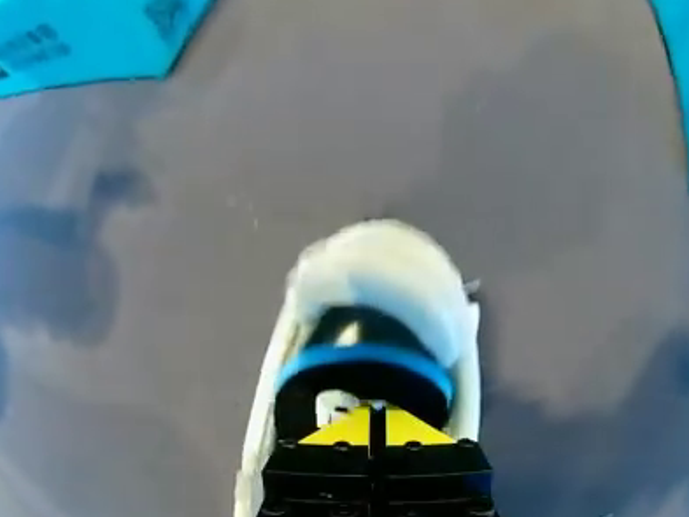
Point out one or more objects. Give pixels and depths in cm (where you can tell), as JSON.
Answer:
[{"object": "blue-edged insole", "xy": [363, 367], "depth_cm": 10.6}, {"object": "shoe", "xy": [372, 279]}]

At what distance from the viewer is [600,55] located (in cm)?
20.2

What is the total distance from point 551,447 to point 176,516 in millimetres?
246

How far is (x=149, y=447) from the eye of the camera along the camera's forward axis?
19.7 centimetres

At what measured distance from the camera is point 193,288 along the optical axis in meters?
0.209

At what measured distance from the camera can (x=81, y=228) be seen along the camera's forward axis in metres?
0.229

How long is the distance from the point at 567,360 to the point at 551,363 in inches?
0.42

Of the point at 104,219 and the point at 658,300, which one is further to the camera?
the point at 104,219

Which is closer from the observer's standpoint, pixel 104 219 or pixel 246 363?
pixel 246 363

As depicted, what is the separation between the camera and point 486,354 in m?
0.183

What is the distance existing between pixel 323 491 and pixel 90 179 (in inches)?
10.97

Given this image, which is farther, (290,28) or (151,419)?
(290,28)

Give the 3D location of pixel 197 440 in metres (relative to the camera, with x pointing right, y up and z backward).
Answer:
(-0.093, -0.110, -0.194)

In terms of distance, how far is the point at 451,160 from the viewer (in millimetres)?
202

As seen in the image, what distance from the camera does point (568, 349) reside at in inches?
6.96

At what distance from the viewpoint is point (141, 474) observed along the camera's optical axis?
19.5 centimetres

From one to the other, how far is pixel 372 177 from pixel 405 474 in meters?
0.163

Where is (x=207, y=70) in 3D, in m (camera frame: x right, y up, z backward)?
(-0.103, 0.138, -0.235)
